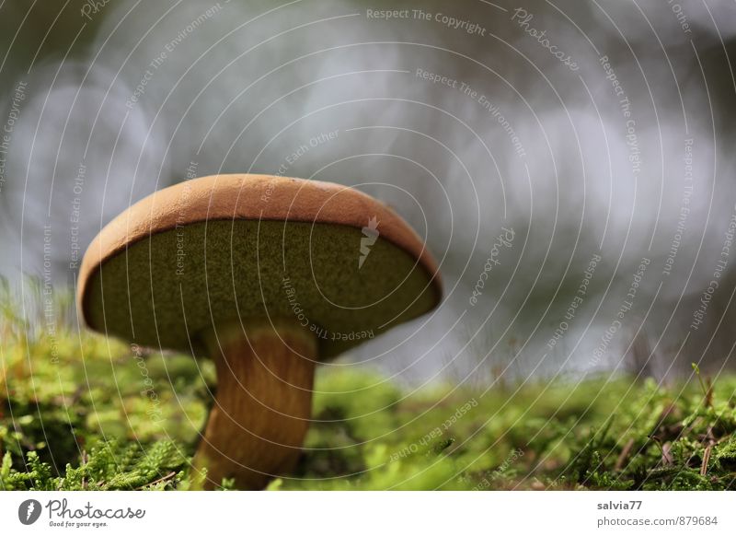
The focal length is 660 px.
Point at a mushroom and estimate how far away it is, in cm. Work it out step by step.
Pixel: (257, 297)
Edges: (80, 310), (439, 283)
Span in the image = sqrt((439 - 80)^2 + (310 - 283)^2) = 360 px
Physical span: about 7.9 cm
Distance = focal length * physical span / span in the image = 660 * 7.9 / 360 = 14.5 cm
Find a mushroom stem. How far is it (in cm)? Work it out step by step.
Pixel: (257, 402)
Edges: (238, 488), (273, 320)
Span in the image = sqrt((273 - 238)^2 + (488 - 320)^2) = 172 px
Physical span: about 3.9 cm
Distance = focal length * physical span / span in the image = 660 * 3.9 / 172 = 15.0 cm
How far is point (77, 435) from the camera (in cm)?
14.5
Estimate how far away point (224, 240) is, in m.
0.129
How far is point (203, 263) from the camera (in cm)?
13.6
